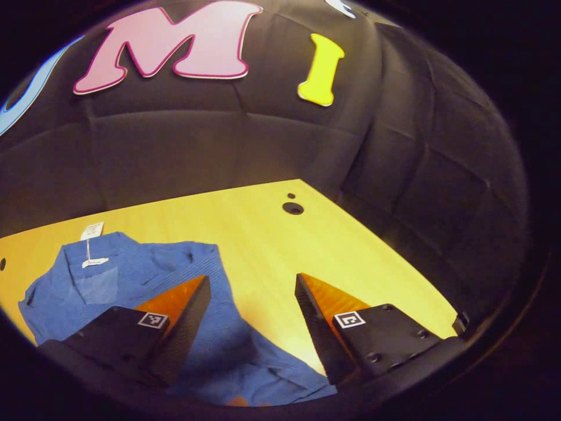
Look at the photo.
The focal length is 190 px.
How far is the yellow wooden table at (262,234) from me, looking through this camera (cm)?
35.2
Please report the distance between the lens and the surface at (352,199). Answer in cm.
78.8
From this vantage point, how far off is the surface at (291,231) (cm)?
37.6
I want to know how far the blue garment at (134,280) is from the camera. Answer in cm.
19.1
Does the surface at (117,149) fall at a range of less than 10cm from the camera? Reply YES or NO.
NO
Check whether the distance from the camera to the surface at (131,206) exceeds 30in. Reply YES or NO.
NO
